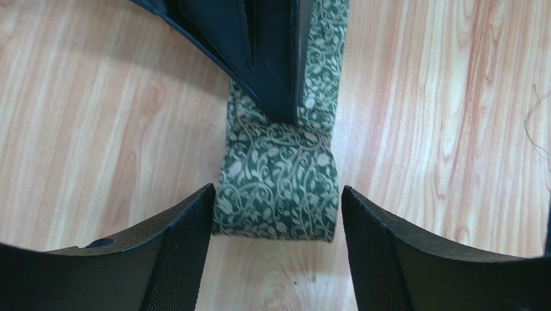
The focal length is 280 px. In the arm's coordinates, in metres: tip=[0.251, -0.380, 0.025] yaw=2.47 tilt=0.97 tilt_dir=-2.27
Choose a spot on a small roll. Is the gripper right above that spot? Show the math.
Small roll: pixel (278, 188)
Going straight down, the gripper lands at: (277, 192)
Gap right in the picture: about -0.001 m
Gap up in the picture: about 0.003 m
Picture right, in the arm's axes = (cos(yaw), sin(yaw)) = (cos(2.47), sin(2.47)) = (-0.783, 0.622)
Picture up, in the arm's axes = (-sin(yaw), cos(yaw)) = (-0.622, -0.783)
Move = gap right * picture right + gap up * picture up = -0.001 * (-0.783, 0.622) + 0.003 * (-0.622, -0.783) = (-0.001, -0.003) m
Goal = tip + move = (0.251, -0.380) + (-0.001, -0.003) = (0.250, -0.383) m
Length of the move = sqrt((-0.001)^2 + (-0.003)^2) = 0.003 m
Lined up (within 0.02 m)? 0.003 < 0.02, so yes
